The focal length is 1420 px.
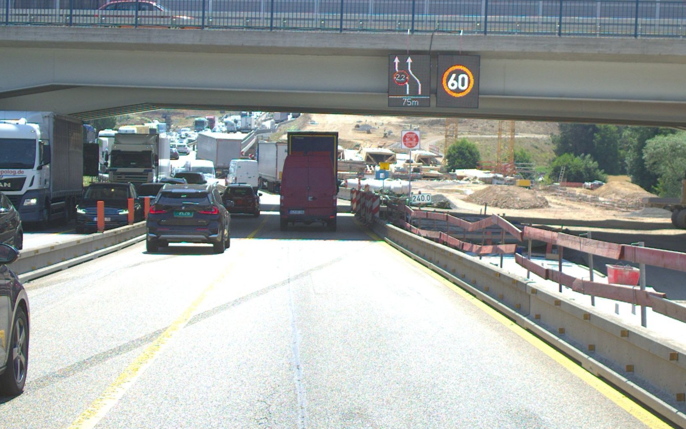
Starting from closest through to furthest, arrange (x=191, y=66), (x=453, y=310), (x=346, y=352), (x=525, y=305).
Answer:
(x=346, y=352) < (x=525, y=305) < (x=453, y=310) < (x=191, y=66)

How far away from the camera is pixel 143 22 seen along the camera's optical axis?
50309 millimetres

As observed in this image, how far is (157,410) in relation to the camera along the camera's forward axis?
9.81 meters

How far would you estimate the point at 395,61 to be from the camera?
46866 millimetres

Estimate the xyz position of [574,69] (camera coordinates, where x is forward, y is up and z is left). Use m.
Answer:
(45.66, 4.61, -7.41)

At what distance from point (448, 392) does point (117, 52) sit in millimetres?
39612

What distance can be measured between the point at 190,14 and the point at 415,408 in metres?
40.8

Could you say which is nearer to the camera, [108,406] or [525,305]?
[108,406]

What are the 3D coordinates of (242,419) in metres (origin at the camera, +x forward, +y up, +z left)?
(9.50, -1.36, 0.67)

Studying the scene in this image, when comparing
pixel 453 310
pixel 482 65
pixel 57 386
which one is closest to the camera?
pixel 57 386

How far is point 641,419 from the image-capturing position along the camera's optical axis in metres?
9.78

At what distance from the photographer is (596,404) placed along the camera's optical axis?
1037 cm

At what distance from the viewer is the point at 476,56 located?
44.6 m

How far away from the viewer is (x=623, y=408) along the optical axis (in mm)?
10279

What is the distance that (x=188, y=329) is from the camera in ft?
50.8

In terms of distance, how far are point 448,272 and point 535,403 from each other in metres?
16.5

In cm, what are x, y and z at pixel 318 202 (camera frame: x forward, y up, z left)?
(4765, 38, 81)

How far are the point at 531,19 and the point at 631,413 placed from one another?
3809 cm

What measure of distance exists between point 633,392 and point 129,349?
16.5ft

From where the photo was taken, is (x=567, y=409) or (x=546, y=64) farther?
(x=546, y=64)

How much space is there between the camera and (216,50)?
47.7m

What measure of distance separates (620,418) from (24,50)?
4254cm

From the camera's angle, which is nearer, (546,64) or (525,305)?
(525,305)
